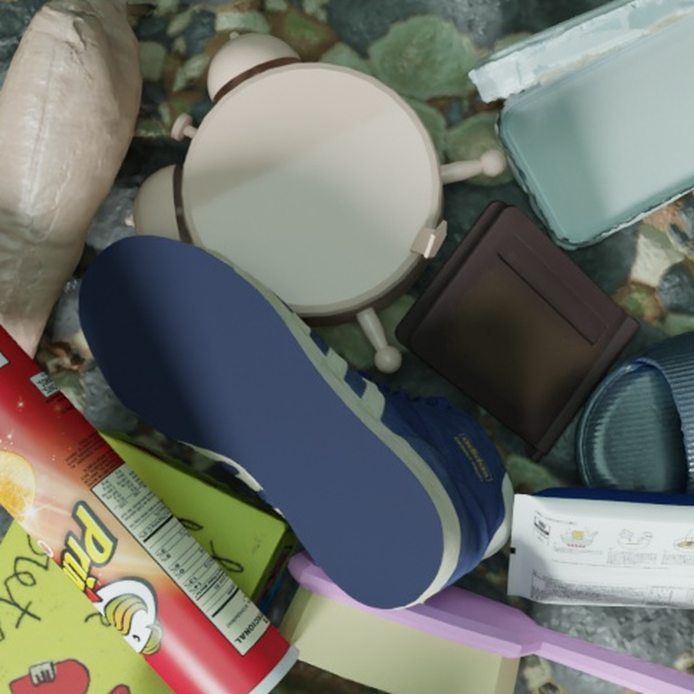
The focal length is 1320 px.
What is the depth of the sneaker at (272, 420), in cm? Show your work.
Edge pixels: (101, 250), (475, 566)
True span across the view ≈ 24.0 cm
Span in pixels = √((475 − 101)² + (566 − 250)²) = 490 px
Depth = focal length × true span ÷ span in pixels = 1320 × 24.0 ÷ 490 = 64.7 cm
